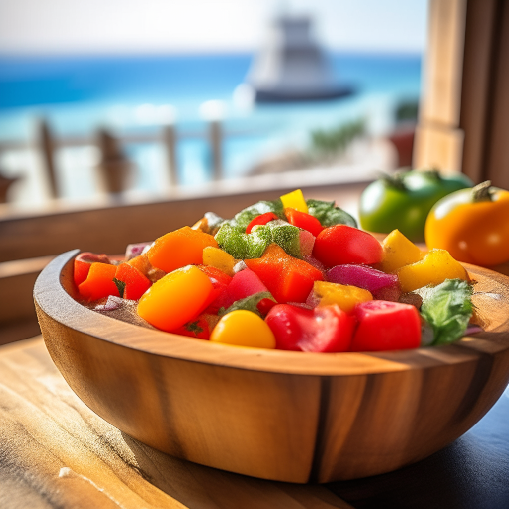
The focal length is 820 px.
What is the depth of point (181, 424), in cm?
31.5
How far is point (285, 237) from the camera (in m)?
0.363
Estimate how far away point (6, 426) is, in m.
0.374
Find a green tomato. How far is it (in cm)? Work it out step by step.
Pixel: (406, 201)
Edge pixels: (360, 219), (467, 177)
Apparent size = √((467 − 360)² + (219 − 177)²) = 115 px
Actual size ≈ 8.8 cm
Depth = focal length × actual size / apparent size = 820 × 8.8 / 115 = 62.7 cm
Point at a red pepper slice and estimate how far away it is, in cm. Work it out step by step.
Pixel: (311, 328)
Edge pixels: (267, 323), (353, 331)
Apparent size = √((353 − 267)² + (331 − 323)²) = 86 px
Actual size ≈ 3.3 cm
Depth = focal length × actual size / apparent size = 820 × 3.3 / 86 = 31.5 cm
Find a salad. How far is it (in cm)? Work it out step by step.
Pixel: (284, 284)
Edge pixels: (73, 272), (470, 293)
Apparent size = √((470 − 73)² + (293 − 272)²) = 398 px
Actual size ≈ 17.1 cm
Depth = focal length × actual size / apparent size = 820 × 17.1 / 398 = 35.2 cm
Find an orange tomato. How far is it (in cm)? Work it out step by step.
Pixel: (175, 298)
Edge pixels: (144, 319), (208, 277)
Apparent size = √((208 − 144)² + (319 − 277)²) = 77 px
Actual size ≈ 3.1 cm
Depth = focal length × actual size / apparent size = 820 × 3.1 / 77 = 33.0 cm
